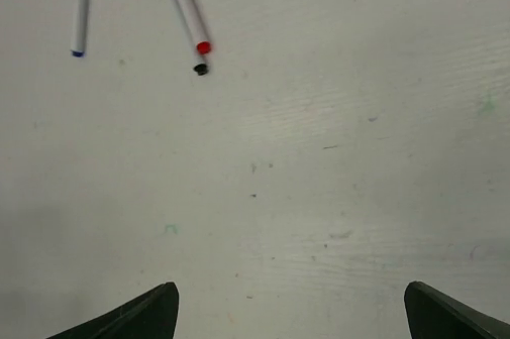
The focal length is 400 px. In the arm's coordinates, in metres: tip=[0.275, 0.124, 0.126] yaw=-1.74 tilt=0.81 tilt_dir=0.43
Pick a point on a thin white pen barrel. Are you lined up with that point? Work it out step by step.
Thin white pen barrel: at (79, 39)
Where the gripper would land, going straight down: (388, 218)
Error right in the picture ≈ -0.287 m
Error up in the picture ≈ 0.134 m
Picture right, in the arm's axes = (cos(yaw), sin(yaw)) = (cos(-1.74), sin(-1.74)) = (-0.168, -0.986)
Picture up, in the arm's axes = (-sin(yaw), cos(yaw)) = (0.986, -0.168)
Move = error right * picture right + error up * picture up = -0.287 * (-0.168, -0.986) + 0.134 * (0.986, -0.168) = (0.180, 0.260) m
New position = tip + move = (0.275, 0.124) + (0.180, 0.260) = (0.455, 0.384) m
Length of the move = sqrt(0.180^2 + 0.260^2) = 0.316 m
Lined up (within 0.02 m)? 0.316 >= 0.02, so no
